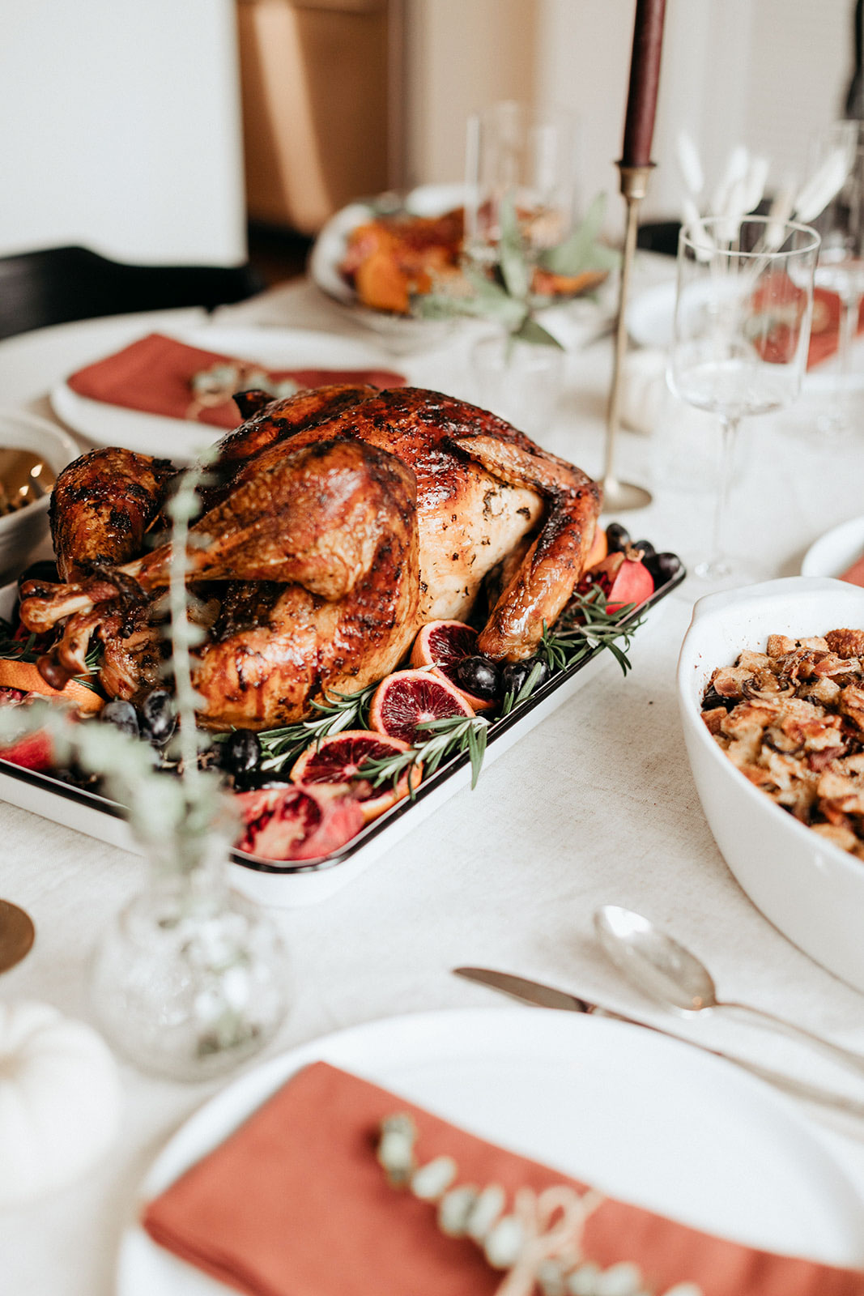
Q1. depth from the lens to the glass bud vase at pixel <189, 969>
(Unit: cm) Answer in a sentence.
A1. The depth of the glass bud vase at pixel <189, 969> is 78 centimeters.

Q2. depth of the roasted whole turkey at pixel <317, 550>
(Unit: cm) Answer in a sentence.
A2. The depth of the roasted whole turkey at pixel <317, 550> is 93 centimeters.

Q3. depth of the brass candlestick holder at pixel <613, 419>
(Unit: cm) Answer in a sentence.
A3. The depth of the brass candlestick holder at pixel <613, 419> is 124 centimeters.

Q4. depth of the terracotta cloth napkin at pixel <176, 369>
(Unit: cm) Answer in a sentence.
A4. The depth of the terracotta cloth napkin at pixel <176, 369> is 137 centimeters.

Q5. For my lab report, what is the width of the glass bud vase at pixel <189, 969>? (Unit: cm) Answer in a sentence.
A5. To grasp the glass bud vase at pixel <189, 969>, the gripper must open about 9 centimeters.

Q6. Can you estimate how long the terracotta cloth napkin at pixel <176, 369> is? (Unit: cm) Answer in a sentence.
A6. The actual length of the terracotta cloth napkin at pixel <176, 369> is close to 26 centimeters.

